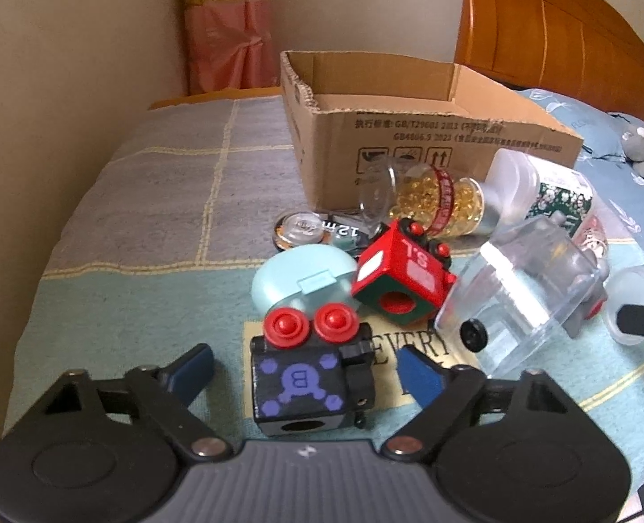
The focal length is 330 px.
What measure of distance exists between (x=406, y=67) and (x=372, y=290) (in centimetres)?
37.0

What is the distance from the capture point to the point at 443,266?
0.17m

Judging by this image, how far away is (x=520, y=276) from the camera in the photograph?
113mm

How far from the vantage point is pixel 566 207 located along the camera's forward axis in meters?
0.19

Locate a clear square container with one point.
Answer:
(529, 283)

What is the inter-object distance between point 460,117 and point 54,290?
0.29 metres

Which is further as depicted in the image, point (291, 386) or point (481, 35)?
point (481, 35)

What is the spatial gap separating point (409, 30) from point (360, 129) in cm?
118.2

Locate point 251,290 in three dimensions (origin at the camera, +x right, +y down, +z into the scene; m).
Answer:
(-0.036, 0.015, 0.166)

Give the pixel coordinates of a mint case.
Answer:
(297, 278)

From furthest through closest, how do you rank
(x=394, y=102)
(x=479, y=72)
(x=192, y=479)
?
(x=479, y=72) → (x=394, y=102) → (x=192, y=479)

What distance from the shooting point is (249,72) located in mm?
777

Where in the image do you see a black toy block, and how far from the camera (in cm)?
(306, 381), 12.2 cm

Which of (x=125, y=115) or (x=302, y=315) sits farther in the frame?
(x=125, y=115)

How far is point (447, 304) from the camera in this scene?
0.14 m

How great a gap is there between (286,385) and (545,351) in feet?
0.50

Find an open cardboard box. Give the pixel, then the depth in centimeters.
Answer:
(400, 118), 18.3 centimeters

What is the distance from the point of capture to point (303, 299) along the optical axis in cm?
15.5

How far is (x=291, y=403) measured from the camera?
11.6 cm

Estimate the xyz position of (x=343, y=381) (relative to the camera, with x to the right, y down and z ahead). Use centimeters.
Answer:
(0.8, 4.6, 12.3)

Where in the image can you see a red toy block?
(400, 278)

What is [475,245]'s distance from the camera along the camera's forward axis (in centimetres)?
22.0
